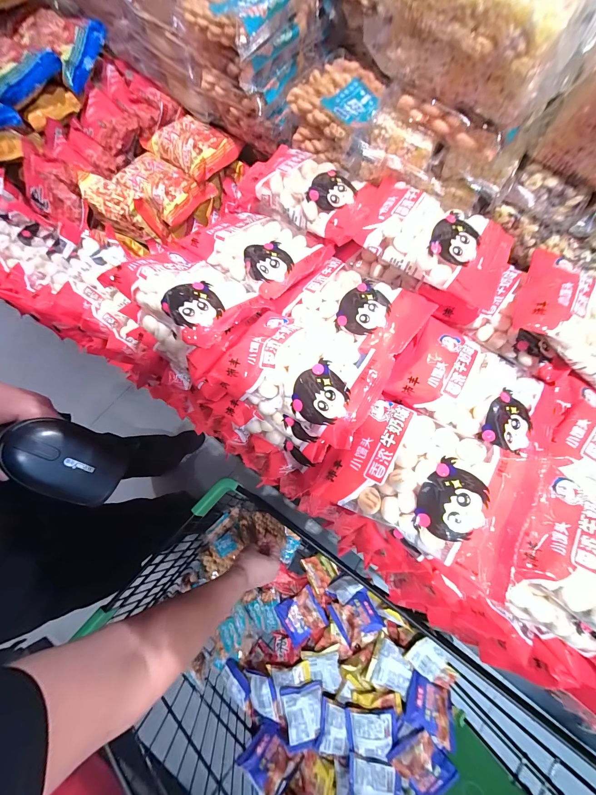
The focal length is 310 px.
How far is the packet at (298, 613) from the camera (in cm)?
66.6
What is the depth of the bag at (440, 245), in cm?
22.7
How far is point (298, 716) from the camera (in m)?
0.578
